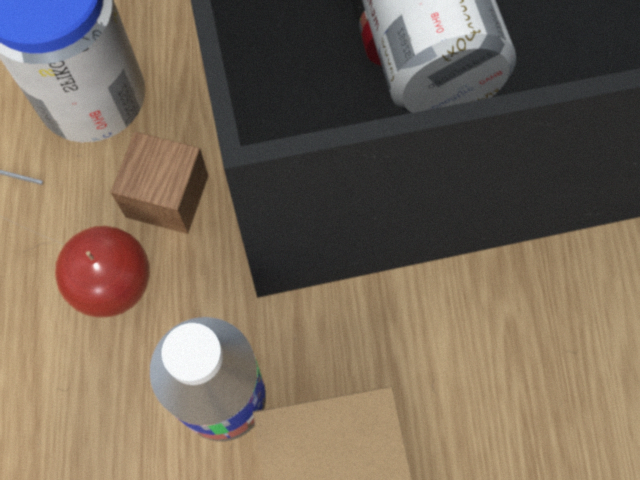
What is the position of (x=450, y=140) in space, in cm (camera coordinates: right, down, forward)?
(6.5, -4.9, 40.1)

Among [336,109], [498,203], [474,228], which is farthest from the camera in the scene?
[336,109]

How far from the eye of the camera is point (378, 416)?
1.644 ft

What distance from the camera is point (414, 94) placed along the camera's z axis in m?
0.505

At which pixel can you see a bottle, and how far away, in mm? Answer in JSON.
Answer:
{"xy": [208, 378], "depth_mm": 422}

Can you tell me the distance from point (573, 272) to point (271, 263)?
8.99 inches

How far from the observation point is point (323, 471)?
490 mm

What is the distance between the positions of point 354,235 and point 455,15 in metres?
0.145

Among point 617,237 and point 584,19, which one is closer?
point 617,237

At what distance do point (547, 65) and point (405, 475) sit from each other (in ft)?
1.142

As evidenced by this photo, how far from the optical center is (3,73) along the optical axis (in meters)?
0.645

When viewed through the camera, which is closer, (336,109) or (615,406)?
(615,406)

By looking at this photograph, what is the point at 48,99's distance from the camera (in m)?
0.558

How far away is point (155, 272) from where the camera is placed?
58.9 cm

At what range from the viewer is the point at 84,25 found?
50.7 cm

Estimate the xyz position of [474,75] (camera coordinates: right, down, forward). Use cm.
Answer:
(9.6, -10.2, 50.0)

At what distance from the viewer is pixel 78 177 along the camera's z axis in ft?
2.015

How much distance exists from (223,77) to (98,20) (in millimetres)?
173
